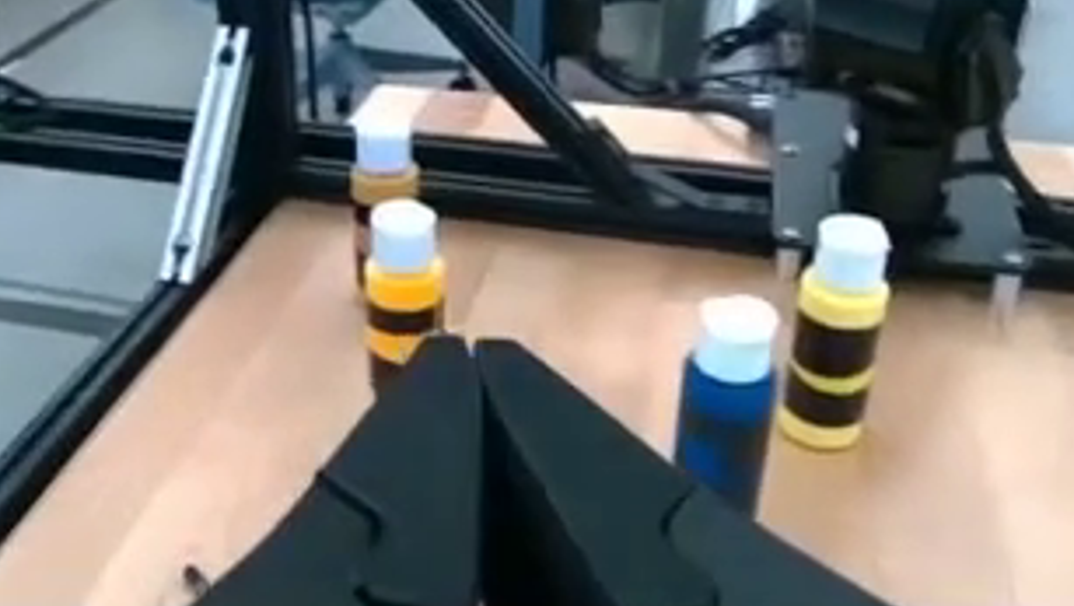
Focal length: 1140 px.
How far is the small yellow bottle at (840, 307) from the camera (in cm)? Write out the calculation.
Physical size ≈ 10.2 cm
Opposite edges: (813, 445), (859, 215)
Apparent size = √((859 − 813)² + (445 − 215)²) = 235 px
Distance from the camera = focal length × physical size / apparent size = 1140 × 10.2 / 235 = 49.5 cm
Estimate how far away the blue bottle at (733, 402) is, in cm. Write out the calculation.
Physical size ≈ 3.1 cm
Opposite edges: (680, 395), (770, 408)
Apparent size = √((770 − 680)² + (408 − 395)²) = 91 px
Distance from the camera = focal length × physical size / apparent size = 1140 × 3.1 / 91 = 38.8 cm
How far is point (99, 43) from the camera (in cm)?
326.2
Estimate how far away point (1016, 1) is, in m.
0.55
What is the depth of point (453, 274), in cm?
61.9
